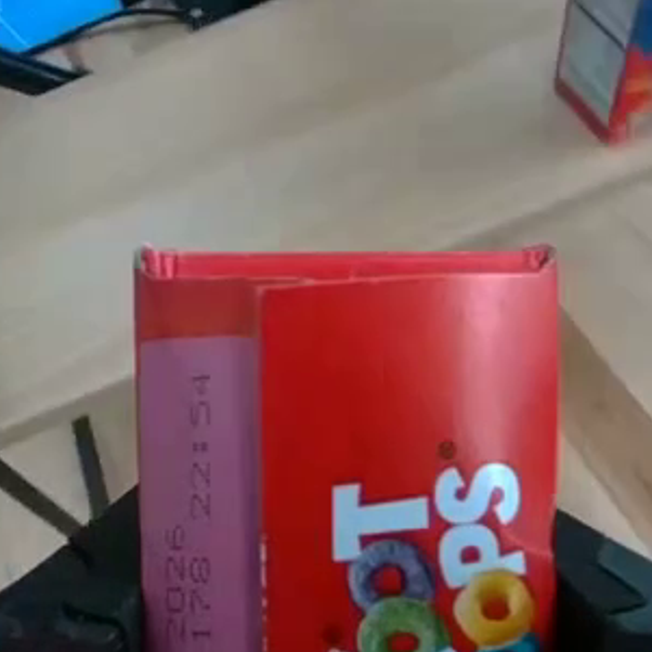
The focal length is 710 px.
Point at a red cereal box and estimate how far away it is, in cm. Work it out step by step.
Pixel: (347, 371)
Edges: (141, 500), (553, 500)
Apparent size = 553 − 141 = 412 px
Actual size ≈ 4.1 cm
Distance = focal length × actual size / apparent size = 710 × 4.1 / 412 = 7.1 cm
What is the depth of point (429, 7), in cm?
35.1
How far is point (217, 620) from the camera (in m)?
0.068
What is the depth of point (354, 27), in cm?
35.6
